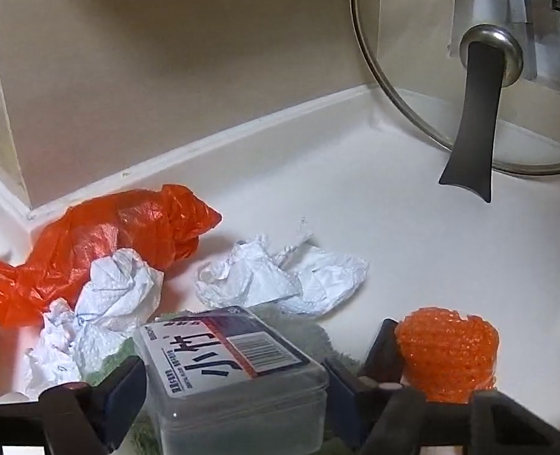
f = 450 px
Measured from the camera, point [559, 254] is 0.354 meters away.
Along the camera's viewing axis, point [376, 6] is 0.505 meters out.
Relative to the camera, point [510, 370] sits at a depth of 0.246 meters.
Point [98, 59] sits 0.267 meters from the camera.
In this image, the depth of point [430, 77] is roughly 0.513 meters.
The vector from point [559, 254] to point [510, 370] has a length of 0.170 meters.
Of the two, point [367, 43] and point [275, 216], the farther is point [367, 43].
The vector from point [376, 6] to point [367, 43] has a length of 0.074 meters.
